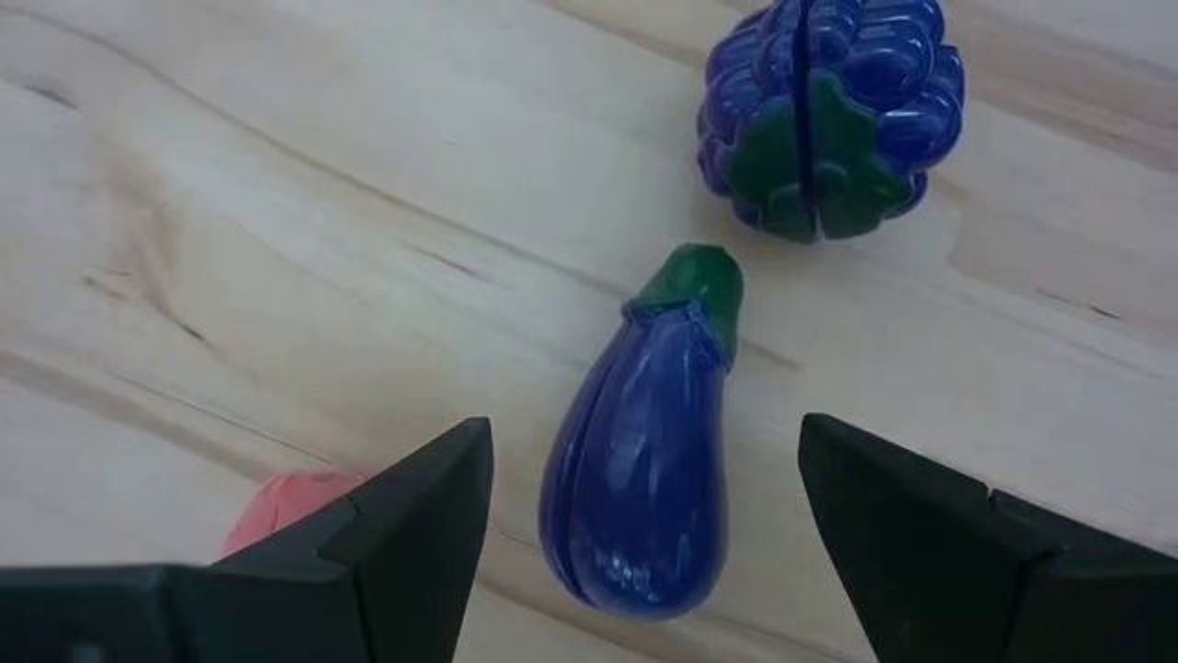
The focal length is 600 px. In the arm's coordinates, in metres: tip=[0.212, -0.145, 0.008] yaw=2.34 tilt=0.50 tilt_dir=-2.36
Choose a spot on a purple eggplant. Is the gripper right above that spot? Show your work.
Purple eggplant: pixel (635, 468)
Spot straight below the gripper: (649, 439)
Gap right in the picture: about -0.003 m
Gap up in the picture: about -0.006 m
Picture right, in the arm's axes = (cos(yaw), sin(yaw)) = (cos(2.34), sin(2.34)) = (-0.696, 0.718)
Picture up, in the arm's axes = (-sin(yaw), cos(yaw)) = (-0.718, -0.696)
Move = gap right * picture right + gap up * picture up = -0.003 * (-0.696, 0.718) + (-0.006) * (-0.718, -0.696) = (0.006, 0.002) m
Target = tip + move = (0.212, -0.145) + (0.006, 0.002) = (0.218, -0.143) m
Distance to move = sqrt(0.006^2 + 0.002^2) = 0.006 m
Lined up (within 0.02 m)? 0.006 < 0.02, so yes
